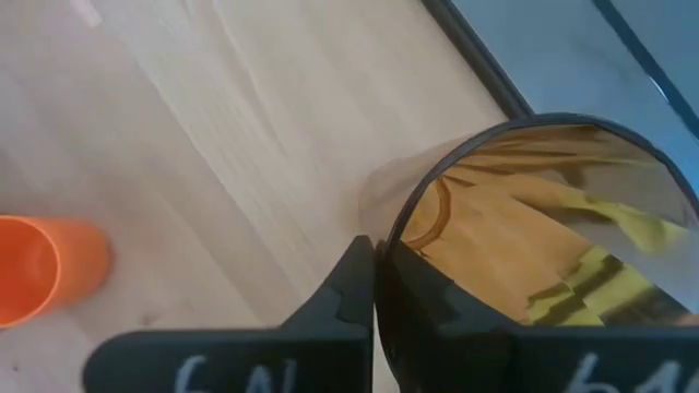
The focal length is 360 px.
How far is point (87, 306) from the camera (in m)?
0.353
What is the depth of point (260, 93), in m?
0.253
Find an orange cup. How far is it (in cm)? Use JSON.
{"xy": [39, 252], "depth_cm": 34.1}
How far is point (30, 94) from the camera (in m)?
0.361
